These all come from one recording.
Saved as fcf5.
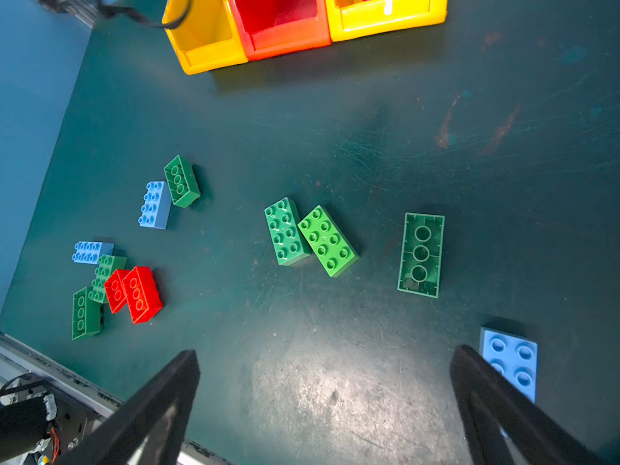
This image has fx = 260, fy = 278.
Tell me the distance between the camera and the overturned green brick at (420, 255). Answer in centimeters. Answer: About 22.3 centimetres.
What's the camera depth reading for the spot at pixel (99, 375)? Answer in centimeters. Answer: About 38.6 centimetres.
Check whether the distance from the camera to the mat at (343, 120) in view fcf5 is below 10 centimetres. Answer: No.
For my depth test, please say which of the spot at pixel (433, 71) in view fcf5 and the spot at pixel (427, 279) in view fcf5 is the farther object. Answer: The spot at pixel (433, 71) in view fcf5.
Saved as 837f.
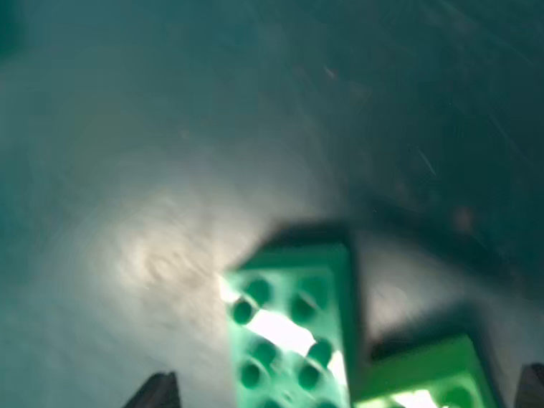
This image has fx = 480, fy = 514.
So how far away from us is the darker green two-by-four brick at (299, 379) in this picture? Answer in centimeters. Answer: About 13.3 centimetres.
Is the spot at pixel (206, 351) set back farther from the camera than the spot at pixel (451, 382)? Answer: Yes.
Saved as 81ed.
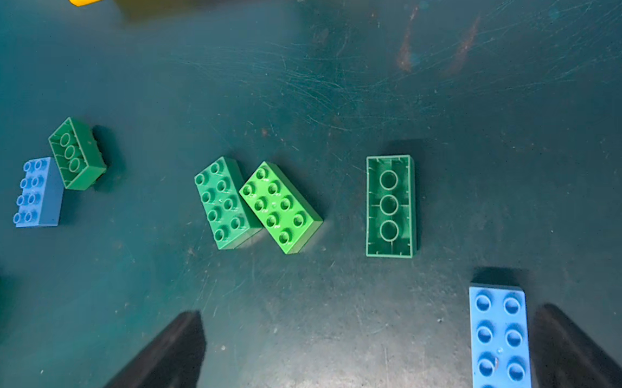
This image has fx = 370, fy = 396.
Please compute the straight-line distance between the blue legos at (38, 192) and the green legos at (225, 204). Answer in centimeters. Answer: About 22.4 centimetres.
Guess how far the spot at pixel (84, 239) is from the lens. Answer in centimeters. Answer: About 39.5 centimetres.
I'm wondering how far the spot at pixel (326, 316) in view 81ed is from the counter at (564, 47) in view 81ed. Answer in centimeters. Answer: About 25.1 centimetres.
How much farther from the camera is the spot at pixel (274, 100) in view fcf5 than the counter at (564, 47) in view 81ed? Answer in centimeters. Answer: 11.4 centimetres.
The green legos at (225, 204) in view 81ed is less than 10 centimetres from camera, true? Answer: No.
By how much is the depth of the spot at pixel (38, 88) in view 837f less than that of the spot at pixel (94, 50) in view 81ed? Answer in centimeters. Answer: 25.6 centimetres.
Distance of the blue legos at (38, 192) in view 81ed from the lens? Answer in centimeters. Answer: About 40.3 centimetres.
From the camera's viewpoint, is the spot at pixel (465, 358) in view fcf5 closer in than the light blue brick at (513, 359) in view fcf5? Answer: Yes.
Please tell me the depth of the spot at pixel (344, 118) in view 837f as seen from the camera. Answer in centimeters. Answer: About 13.6 centimetres.
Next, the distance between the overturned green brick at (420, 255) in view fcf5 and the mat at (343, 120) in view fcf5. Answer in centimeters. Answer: About 16.7 centimetres.
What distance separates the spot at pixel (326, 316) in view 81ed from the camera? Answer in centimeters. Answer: About 28.7 centimetres.
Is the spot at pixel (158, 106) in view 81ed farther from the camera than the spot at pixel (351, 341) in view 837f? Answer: Yes.
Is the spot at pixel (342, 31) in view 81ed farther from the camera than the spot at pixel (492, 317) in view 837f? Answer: Yes.
